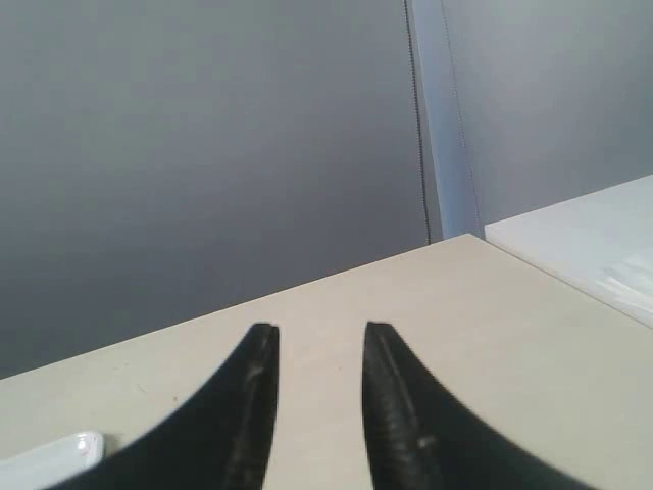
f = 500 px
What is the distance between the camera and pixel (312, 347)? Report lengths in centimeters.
54.5 centimeters.
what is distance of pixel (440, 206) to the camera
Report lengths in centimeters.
Roughly 105.0 centimeters from the viewpoint.
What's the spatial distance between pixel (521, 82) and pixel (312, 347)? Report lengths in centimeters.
roughly 60.2 centimeters
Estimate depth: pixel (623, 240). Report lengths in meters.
Around 0.580 meters.
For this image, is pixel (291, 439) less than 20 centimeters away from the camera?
No
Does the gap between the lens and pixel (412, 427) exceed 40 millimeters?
Yes
